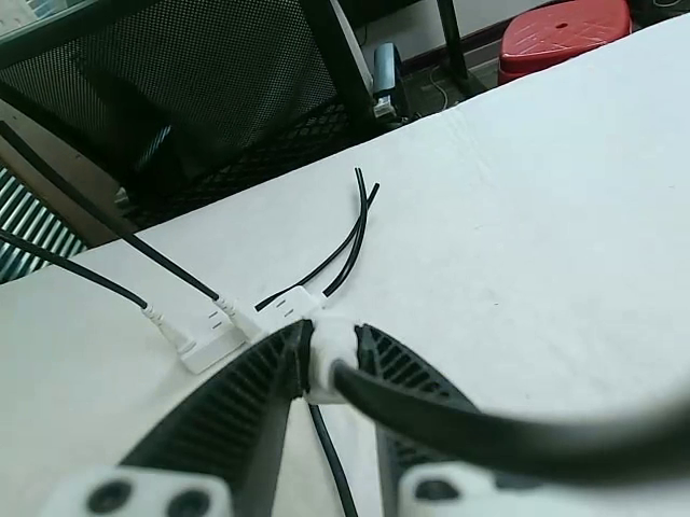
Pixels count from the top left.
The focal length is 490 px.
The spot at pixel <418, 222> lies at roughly 0.331 m from the camera.
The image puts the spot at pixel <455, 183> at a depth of 0.342 m.
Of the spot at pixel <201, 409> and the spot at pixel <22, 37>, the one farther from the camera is the spot at pixel <22, 37>.
